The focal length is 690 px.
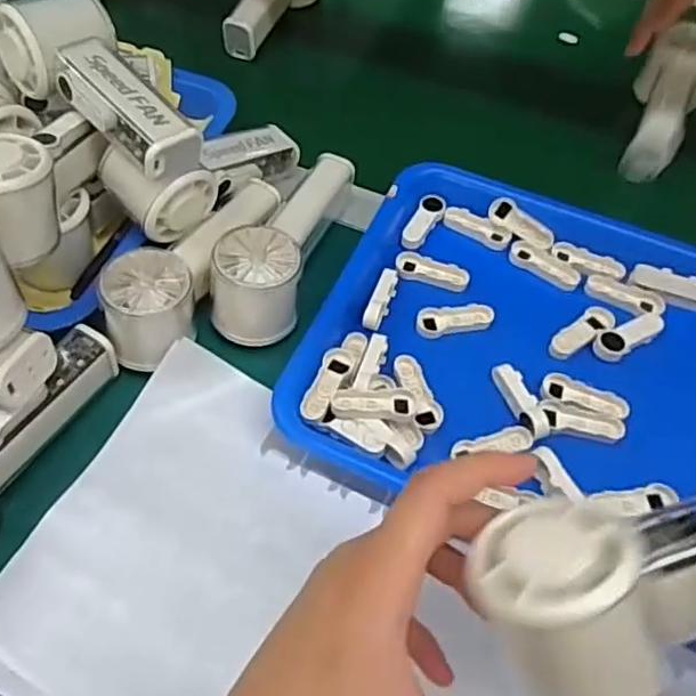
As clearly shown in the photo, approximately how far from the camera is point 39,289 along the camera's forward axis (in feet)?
1.493

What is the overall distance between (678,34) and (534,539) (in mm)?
497

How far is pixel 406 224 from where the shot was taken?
498 mm

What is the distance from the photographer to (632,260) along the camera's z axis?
0.491 m

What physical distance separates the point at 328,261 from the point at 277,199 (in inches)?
2.38

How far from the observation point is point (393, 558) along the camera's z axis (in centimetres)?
24.0

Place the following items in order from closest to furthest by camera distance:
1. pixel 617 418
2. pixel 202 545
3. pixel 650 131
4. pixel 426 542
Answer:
pixel 426 542 < pixel 202 545 < pixel 617 418 < pixel 650 131

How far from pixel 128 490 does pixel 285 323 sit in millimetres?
142

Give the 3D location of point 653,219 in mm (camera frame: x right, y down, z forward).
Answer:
(415, -178, 961)

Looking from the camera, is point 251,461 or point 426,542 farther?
point 251,461

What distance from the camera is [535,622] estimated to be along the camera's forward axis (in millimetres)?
235

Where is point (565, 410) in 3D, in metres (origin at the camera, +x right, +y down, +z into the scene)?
(0.130, 0.036, 0.428)

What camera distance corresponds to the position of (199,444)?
16.00 inches

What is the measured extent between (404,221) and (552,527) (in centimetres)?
28.7

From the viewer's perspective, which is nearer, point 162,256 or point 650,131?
point 162,256

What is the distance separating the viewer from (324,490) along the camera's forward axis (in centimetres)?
40.0

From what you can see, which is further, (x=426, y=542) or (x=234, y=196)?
(x=234, y=196)

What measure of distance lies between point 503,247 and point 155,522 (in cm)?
30.1

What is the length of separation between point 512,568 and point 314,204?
291mm

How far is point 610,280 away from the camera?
48.5cm

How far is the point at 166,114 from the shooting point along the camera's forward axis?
0.390 meters

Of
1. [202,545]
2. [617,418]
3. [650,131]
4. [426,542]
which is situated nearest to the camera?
[426,542]

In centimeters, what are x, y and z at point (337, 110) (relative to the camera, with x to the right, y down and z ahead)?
(-1.9, -39.2, 110.5)
